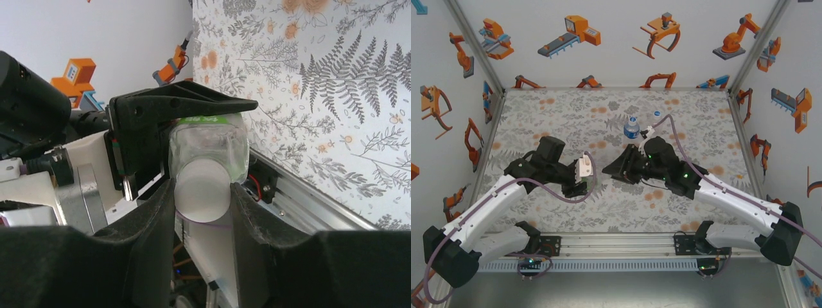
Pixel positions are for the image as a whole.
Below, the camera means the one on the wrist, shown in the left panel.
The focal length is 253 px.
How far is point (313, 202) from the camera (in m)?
0.387
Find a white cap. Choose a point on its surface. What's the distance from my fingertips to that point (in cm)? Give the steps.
Where the fingertips would meet: pixel (204, 185), depth: about 14.9 cm
White cap: pixel (200, 187), depth: about 14.2 cm
Forward = object depth - fingertip depth = 14.2 - 14.9 = -0.7 cm
Right of the fingertips: about -0.2 cm
Down from the fingertips: about 0.0 cm
Straight-line distance = sqrt(forward^2 + right^2 + down^2) = sqrt((-0.7)^2 + (-0.2)^2 + 0.0^2) = 0.7 cm
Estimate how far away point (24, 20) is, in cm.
51.5
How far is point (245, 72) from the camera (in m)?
0.471
